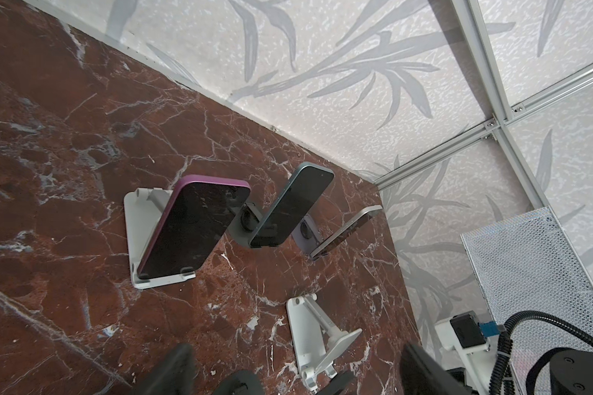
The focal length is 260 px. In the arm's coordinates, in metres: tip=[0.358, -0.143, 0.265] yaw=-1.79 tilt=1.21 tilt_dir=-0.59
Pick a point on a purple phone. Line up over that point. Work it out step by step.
Purple phone: at (197, 216)
Spot straight below the gripper: (111, 384)
Offset right in the image ≈ 0.002 m
Offset up in the image ≈ 0.121 m
Image right, in the arm's axes = (cos(yaw), sin(yaw)) = (cos(-1.79), sin(-1.79)) = (-0.217, -0.976)
Image up, in the arm's axes = (-sin(yaw), cos(yaw)) = (0.976, -0.217)
Move = offset right · image right + offset up · image up = 0.002 · (-0.217, -0.976) + 0.121 · (0.976, -0.217) = (0.118, -0.028) m
Target = tip + move = (0.358, -0.143) + (0.118, -0.028) = (0.476, -0.171) m
Distance to move = √(0.118² + (-0.028)²) = 0.121 m
Already lined up (within 0.02 m)? 0.121 ≥ 0.02, so no
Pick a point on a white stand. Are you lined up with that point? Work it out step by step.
White stand: at (310, 320)
Spot straight below the gripper: (111, 384)
Offset right in the image ≈ 0.267 m
Offset up in the image ≈ 0.090 m
Image right, in the arm's axes = (cos(yaw), sin(yaw)) = (cos(-1.79), sin(-1.79)) = (-0.217, -0.976)
Image up, in the arm's axes = (-sin(yaw), cos(yaw)) = (0.976, -0.217)
Move = offset right · image right + offset up · image up = 0.267 · (-0.217, -0.976) + 0.090 · (0.976, -0.217) = (0.030, -0.280) m
Target = tip + move = (0.358, -0.143) + (0.030, -0.280) = (0.388, -0.423) m
Distance to move = √(0.030² + (-0.280)²) = 0.282 m
Lined up (within 0.02 m)? 0.282 ≥ 0.02, so no
